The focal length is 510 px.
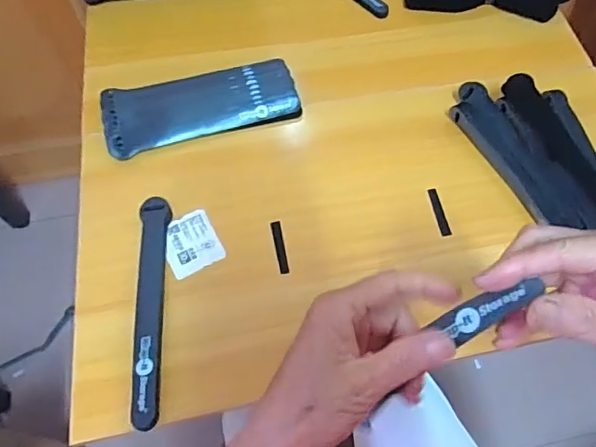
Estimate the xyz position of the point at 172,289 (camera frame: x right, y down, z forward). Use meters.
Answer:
(-0.112, 0.059, 0.480)

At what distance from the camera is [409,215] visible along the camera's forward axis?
1.663 ft

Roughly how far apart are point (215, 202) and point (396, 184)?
184 millimetres

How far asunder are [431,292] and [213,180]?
30.3 cm

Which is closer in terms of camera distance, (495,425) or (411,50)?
(411,50)

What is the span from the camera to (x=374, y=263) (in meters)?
0.485

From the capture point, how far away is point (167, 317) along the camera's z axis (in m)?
0.467

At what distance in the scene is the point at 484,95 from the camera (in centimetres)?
53.7

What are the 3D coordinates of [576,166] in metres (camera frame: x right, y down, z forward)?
(0.275, -0.056, 0.483)

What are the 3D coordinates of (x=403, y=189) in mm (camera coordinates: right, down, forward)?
(109, -36, 521)

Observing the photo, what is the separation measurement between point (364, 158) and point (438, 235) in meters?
0.114

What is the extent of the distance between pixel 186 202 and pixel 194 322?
12.2 centimetres

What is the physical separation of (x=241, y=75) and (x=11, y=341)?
75.9 centimetres

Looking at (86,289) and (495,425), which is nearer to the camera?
(86,289)

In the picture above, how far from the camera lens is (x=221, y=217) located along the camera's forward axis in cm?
51.1

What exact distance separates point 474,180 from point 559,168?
8.3 cm

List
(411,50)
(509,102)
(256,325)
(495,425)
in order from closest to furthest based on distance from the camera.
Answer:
(256,325), (509,102), (411,50), (495,425)

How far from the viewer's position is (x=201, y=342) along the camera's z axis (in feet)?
1.511

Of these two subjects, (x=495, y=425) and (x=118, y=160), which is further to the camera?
(x=495, y=425)

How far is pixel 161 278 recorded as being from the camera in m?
0.479

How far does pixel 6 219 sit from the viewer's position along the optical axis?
1075mm

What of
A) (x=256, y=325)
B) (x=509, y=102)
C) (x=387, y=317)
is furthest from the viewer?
(x=509, y=102)

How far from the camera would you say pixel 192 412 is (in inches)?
17.14
